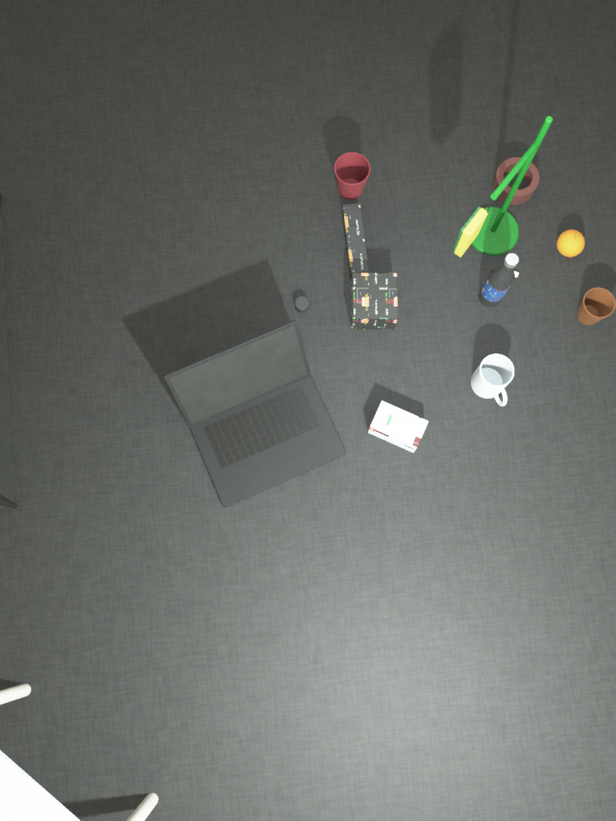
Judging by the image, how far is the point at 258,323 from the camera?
81.23 inches

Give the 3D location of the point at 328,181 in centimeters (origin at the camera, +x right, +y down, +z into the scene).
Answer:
(5.4, -61.0, 215.7)

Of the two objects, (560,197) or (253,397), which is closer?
(253,397)

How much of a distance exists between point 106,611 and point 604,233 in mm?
1578

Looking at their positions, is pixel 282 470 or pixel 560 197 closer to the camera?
pixel 282 470

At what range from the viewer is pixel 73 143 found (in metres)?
2.180

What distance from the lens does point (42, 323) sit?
206.1 centimetres

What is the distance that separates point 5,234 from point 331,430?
100.0 cm

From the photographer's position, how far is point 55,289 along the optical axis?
6.833 ft

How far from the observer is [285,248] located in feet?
6.929

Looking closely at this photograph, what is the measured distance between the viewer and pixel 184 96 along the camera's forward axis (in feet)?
7.267

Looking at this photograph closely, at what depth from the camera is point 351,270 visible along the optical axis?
2.057 metres

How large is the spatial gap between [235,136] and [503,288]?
836mm

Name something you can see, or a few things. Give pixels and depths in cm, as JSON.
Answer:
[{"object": "mug", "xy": [495, 375], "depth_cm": 203.0}]

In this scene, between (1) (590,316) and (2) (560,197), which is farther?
(2) (560,197)

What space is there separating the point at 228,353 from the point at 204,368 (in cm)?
6.6

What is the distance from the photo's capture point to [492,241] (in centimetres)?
210.4

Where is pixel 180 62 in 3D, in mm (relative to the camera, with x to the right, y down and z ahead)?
(-354, -962, 2240)
